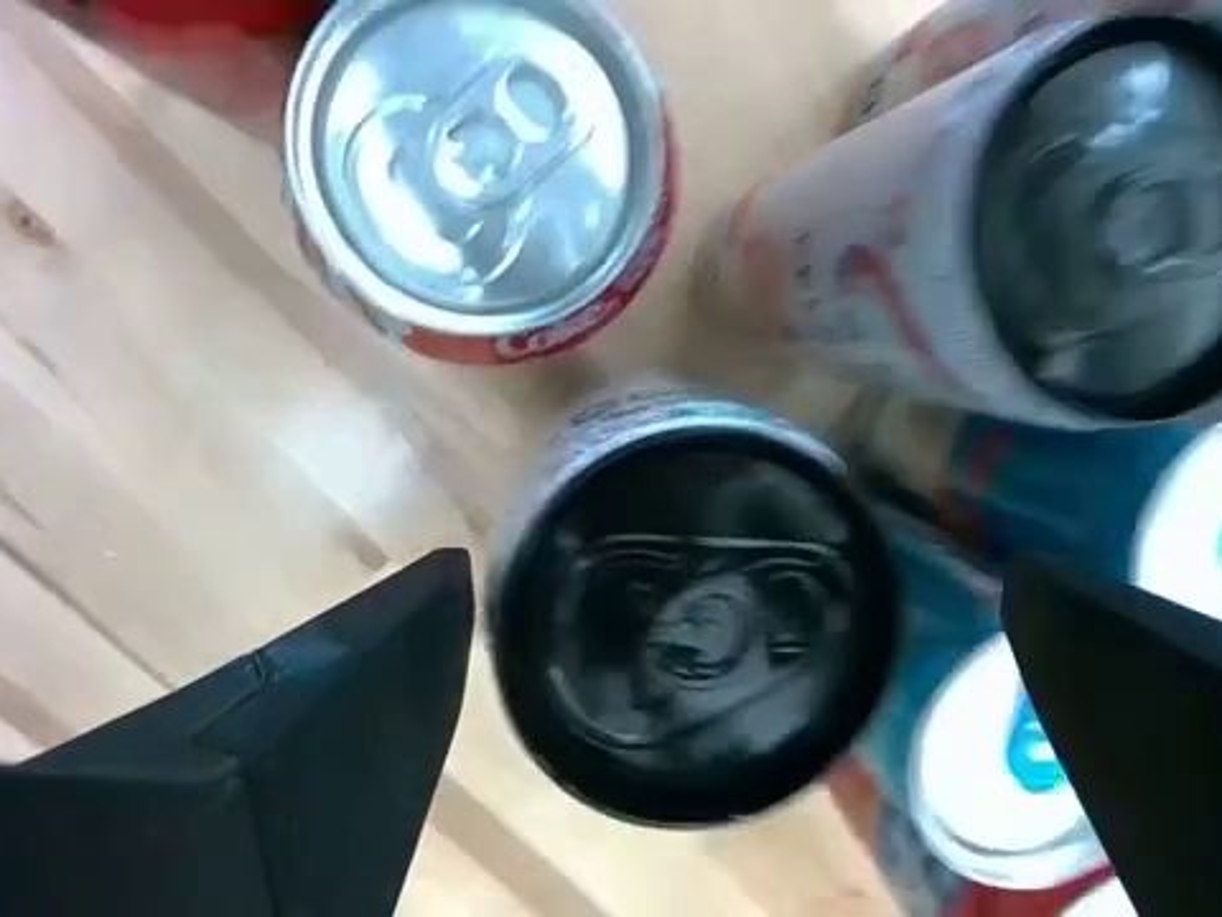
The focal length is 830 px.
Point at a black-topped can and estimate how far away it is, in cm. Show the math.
Pixel: (696, 620)
Opposite edges: (594, 806), (785, 423)
Apparent size = √((785 − 594)² + (806 − 423)²) = 428 px
Actual size ≈ 5.4 cm
Distance = focal length × actual size / apparent size = 830 × 5.4 / 428 = 10.5 cm
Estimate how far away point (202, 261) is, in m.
0.270
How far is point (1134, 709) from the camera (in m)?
0.082
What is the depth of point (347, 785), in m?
0.073
